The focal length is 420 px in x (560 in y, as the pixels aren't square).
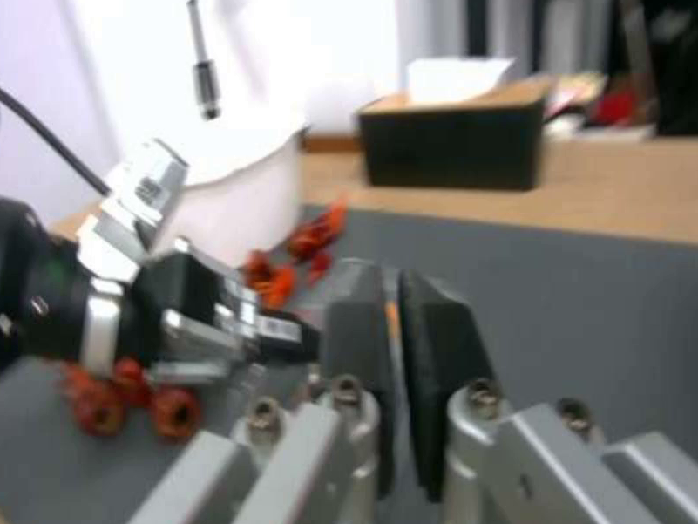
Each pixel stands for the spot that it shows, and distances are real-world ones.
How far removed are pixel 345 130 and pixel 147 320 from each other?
21.89 inches

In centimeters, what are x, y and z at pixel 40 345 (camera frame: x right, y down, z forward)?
(-15.3, 3.1, 21.0)

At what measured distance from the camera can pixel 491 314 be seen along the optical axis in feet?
1.10

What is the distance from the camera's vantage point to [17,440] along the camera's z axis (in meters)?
0.34

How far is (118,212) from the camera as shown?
0.23m

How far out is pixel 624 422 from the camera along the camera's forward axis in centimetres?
24.2

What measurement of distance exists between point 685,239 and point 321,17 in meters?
0.54

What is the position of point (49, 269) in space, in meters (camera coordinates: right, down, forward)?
(-0.147, 0.003, 0.209)

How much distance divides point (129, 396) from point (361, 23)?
508mm

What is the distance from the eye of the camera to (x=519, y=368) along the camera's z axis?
0.29 metres

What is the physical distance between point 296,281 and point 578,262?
0.26 m

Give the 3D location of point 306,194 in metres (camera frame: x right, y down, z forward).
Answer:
(-0.060, -0.070, 0.600)

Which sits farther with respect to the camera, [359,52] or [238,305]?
[359,52]

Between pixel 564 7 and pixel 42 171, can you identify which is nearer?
pixel 42 171

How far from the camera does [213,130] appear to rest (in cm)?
60.1

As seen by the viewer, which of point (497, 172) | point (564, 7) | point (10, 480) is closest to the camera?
point (10, 480)

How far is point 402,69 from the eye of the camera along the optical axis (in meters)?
0.68

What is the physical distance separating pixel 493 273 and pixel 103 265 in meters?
0.30

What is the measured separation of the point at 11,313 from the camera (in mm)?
201

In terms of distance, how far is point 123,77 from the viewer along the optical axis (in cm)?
107.4

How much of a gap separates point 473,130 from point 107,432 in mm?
418

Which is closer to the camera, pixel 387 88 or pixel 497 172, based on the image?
pixel 497 172

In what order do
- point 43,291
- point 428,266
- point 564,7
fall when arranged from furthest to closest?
1. point 564,7
2. point 428,266
3. point 43,291
